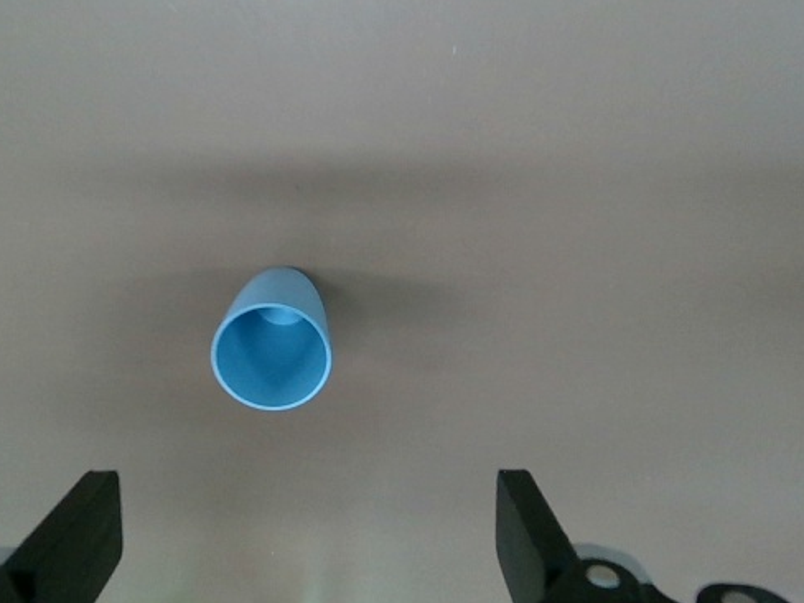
Q: After going 10 centimetres forward, am I still short of the small matte blue-grey cylindrical cup? (Y/N)
A: Y
Q: how far sideways is the small matte blue-grey cylindrical cup from the tool tip
A: 5.2 centimetres to the left
